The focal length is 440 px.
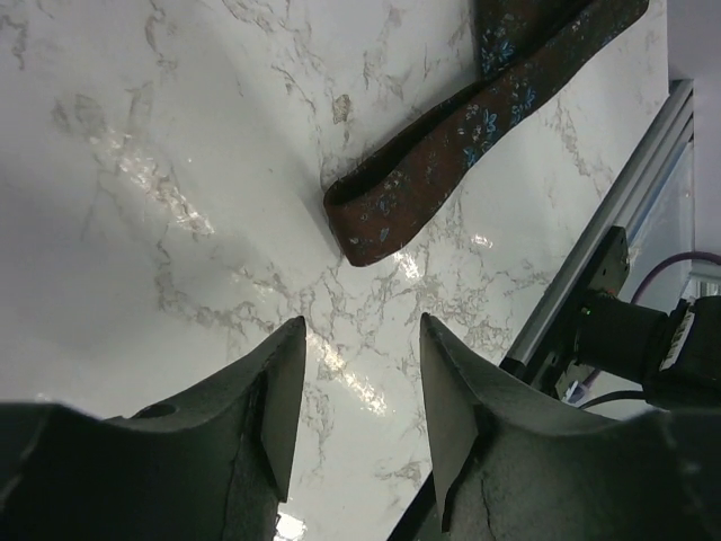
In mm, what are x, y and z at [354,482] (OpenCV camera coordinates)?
(-7, 119, 248)

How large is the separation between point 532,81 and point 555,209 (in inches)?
5.41

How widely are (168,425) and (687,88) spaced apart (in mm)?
599

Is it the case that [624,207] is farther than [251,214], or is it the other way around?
[624,207]

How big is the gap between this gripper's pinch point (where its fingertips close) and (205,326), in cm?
6.2

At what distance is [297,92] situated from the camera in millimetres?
171

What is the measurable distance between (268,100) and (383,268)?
98mm

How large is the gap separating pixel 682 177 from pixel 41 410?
0.64 meters

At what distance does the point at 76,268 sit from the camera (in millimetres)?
135

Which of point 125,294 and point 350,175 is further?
point 350,175

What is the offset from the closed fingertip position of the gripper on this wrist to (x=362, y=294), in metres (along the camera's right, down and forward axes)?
(-0.001, -0.008, 0.070)

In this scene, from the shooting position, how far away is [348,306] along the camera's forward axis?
21.5cm

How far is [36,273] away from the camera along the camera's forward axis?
0.422 ft

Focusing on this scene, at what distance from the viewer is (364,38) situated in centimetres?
18.5

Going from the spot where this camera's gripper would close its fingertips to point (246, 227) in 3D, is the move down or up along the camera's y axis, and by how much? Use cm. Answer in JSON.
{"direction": "up", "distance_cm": 3.6}

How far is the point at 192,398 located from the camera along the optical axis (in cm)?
8.2

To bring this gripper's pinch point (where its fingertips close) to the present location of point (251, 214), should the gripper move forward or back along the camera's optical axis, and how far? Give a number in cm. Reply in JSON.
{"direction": "forward", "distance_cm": 2.1}

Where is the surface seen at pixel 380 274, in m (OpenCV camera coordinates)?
(0.007, 0.001, 0.224)

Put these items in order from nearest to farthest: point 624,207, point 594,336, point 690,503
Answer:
point 690,503 < point 594,336 < point 624,207

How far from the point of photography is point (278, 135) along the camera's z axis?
6.70 inches

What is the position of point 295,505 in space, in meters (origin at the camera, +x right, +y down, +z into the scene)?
(-0.036, 0.117, 0.221)

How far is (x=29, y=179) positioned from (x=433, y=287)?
19.1 cm

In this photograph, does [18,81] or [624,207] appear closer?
[18,81]

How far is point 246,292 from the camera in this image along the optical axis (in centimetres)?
17.6

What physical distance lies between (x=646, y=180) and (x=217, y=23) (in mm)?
448

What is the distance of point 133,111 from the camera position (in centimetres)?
13.6

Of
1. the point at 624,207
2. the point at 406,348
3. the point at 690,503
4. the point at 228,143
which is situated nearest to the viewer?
the point at 690,503
